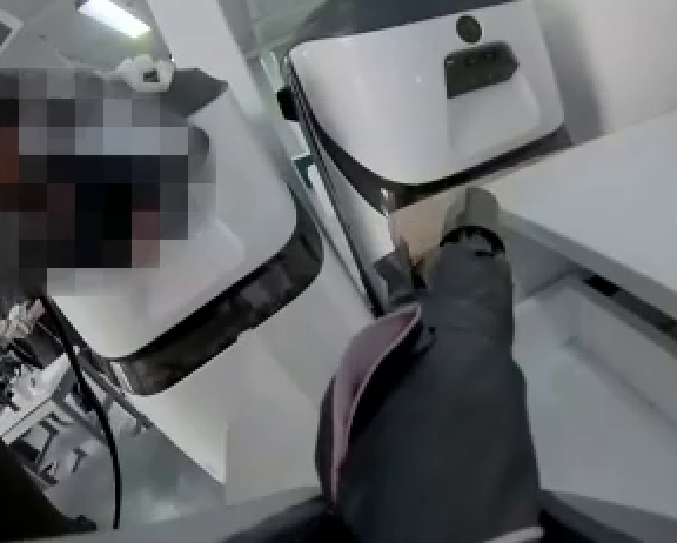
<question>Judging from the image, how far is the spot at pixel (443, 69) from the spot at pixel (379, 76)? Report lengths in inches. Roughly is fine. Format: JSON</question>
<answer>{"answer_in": 5}</answer>
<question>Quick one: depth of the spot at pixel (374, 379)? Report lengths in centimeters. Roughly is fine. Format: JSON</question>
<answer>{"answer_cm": 10}</answer>
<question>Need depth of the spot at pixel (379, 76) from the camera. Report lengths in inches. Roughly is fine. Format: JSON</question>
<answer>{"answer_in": 24}</answer>
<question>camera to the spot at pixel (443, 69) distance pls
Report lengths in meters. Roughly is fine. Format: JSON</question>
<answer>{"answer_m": 0.60}</answer>
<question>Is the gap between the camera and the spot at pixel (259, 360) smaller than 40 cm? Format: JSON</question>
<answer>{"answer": false}</answer>
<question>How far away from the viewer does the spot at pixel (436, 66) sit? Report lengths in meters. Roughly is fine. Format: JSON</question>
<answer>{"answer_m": 0.60}</answer>
